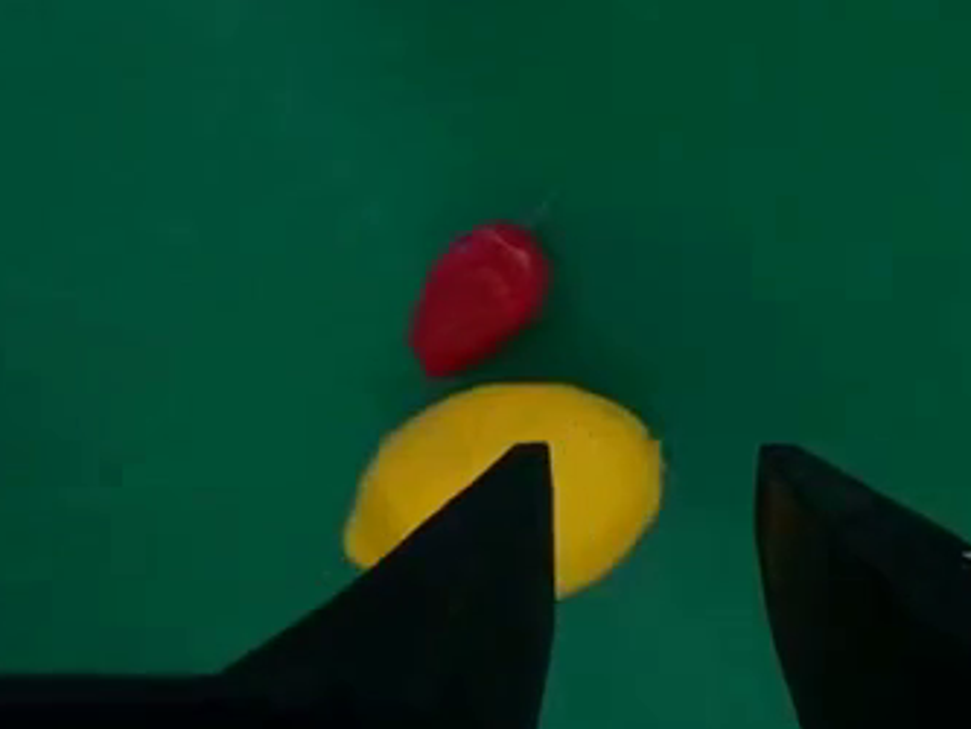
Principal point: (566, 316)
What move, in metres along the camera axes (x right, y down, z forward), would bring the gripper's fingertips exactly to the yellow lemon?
[-0.036, 0.007, 0.089]
